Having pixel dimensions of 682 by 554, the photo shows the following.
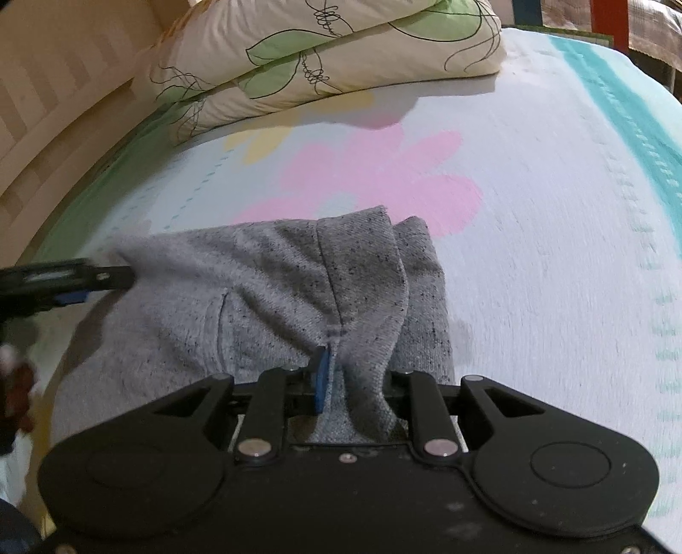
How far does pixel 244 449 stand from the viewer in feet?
0.18

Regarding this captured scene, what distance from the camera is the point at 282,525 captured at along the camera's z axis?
0.04m

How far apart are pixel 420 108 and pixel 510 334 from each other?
0.33 m

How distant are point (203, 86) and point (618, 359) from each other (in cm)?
59.9

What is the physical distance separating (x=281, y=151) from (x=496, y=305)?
335mm

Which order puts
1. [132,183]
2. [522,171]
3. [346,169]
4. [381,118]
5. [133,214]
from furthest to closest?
[132,183], [133,214], [381,118], [346,169], [522,171]

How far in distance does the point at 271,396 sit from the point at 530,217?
0.23 meters

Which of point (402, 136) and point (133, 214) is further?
point (133, 214)

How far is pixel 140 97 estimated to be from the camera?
1.391ft

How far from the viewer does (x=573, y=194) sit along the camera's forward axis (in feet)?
0.72

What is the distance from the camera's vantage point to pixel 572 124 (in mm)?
280

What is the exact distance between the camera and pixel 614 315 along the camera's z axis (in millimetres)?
148

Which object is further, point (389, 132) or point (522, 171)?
point (389, 132)

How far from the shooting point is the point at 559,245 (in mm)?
194

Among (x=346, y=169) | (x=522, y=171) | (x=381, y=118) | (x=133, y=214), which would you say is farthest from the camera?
(x=133, y=214)

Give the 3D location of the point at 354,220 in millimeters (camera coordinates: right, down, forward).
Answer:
(2, -35, 176)

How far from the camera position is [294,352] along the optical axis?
0.17 meters

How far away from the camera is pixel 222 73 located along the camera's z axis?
1.242ft

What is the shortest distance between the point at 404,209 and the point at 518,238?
0.316 feet

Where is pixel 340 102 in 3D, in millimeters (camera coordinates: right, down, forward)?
(-14, -281, 437)

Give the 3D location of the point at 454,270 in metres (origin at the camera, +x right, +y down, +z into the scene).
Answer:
(0.070, -0.009, 0.206)

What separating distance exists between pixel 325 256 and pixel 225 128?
46.5cm

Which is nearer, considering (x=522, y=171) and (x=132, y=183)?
(x=522, y=171)
